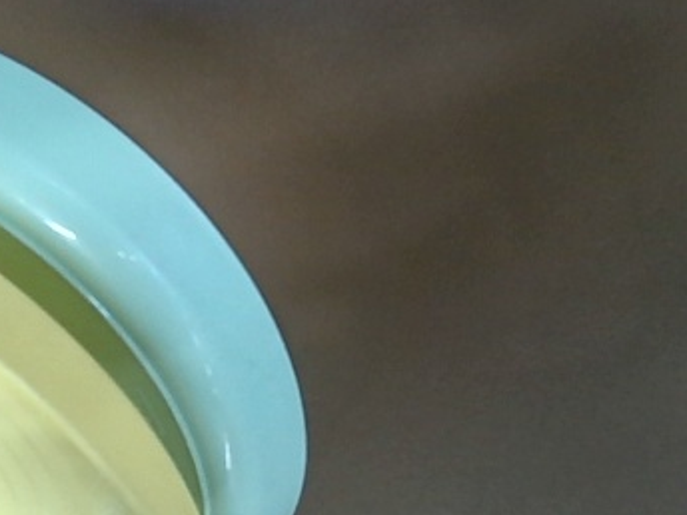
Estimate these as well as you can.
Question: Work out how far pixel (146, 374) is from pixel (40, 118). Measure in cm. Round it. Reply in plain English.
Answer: Pixel (146, 374) and pixel (40, 118) are 5 cm apart.

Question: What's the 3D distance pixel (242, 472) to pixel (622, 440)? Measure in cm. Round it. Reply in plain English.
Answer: The distance separating pixel (242, 472) and pixel (622, 440) is roughly 7 cm.

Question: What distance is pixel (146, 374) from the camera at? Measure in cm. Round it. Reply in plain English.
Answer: In camera coordinates, pixel (146, 374) has a depth of 13 cm.

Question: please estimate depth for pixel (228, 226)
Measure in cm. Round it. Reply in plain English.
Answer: Measured from the camera, pixel (228, 226) is 15 cm away.

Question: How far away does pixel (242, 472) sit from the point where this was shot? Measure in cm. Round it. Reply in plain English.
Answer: Pixel (242, 472) lies at roughly 15 cm from the camera.

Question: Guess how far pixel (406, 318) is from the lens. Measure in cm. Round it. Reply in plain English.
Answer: Looking through the camera, pixel (406, 318) is about 15 cm away.

